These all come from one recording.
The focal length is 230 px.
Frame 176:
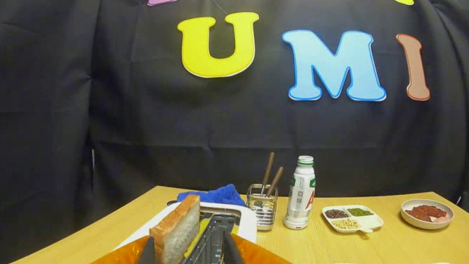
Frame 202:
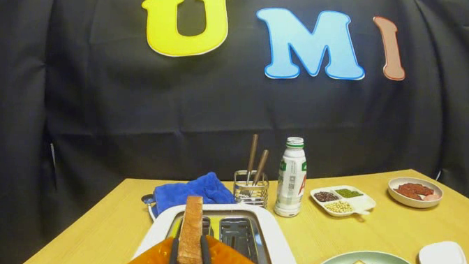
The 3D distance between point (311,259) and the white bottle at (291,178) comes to 20.7cm.
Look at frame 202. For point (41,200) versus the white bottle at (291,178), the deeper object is point (41,200).
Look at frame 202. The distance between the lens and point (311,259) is 33.4cm.
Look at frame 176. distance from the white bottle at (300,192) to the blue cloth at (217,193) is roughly 21.2cm
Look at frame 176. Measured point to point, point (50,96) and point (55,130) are 16.6cm apart.
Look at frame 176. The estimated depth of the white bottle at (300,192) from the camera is 50.6cm.
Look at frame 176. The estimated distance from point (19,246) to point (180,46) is 112.4cm.
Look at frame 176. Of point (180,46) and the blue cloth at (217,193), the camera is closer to the blue cloth at (217,193).
